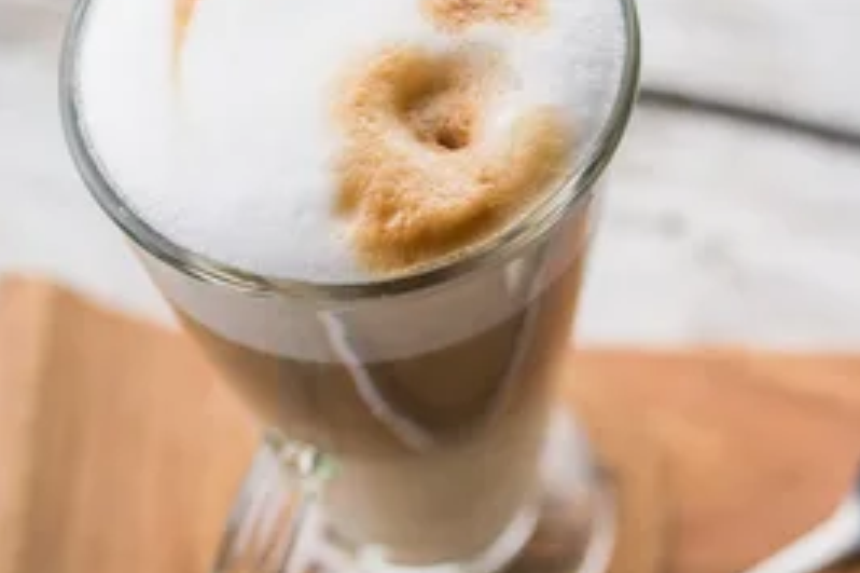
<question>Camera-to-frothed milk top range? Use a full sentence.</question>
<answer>The range from the camera to the frothed milk top is 0.370 m.</answer>
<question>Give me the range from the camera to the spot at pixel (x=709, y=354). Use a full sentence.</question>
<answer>The z-distance from the camera to the spot at pixel (x=709, y=354) is 0.497 m.</answer>
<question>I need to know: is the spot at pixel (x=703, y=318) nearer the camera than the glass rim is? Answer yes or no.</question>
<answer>no</answer>
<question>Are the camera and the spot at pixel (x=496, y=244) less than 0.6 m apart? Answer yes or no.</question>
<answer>yes</answer>
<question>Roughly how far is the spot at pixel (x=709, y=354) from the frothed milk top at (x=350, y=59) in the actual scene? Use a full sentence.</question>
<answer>A string stretched from the spot at pixel (x=709, y=354) to the frothed milk top at (x=350, y=59) would measure 0.145 m.</answer>
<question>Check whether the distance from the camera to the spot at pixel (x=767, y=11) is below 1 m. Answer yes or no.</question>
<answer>yes</answer>
